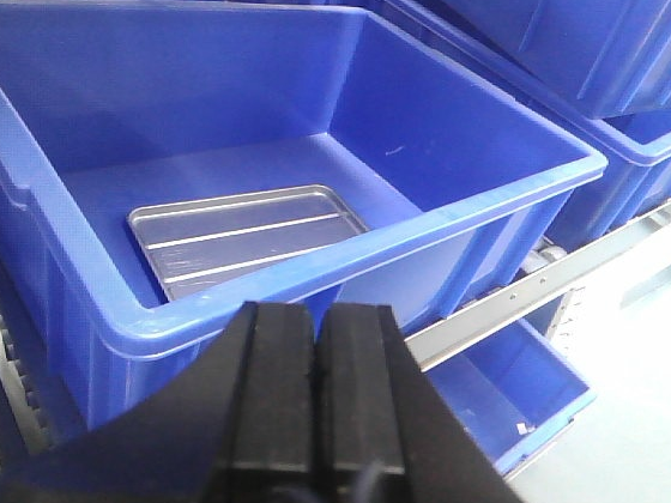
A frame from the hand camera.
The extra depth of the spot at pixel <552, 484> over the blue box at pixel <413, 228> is ninety-five centimetres.
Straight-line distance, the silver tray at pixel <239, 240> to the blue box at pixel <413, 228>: twenty-three centimetres.
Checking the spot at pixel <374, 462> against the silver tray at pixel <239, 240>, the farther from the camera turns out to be the silver tray at pixel <239, 240>.
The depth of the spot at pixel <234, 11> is fifty-nine centimetres.
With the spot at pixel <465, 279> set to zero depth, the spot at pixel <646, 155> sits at nine centimetres.
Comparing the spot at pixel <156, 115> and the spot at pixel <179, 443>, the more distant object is the spot at pixel <156, 115>.
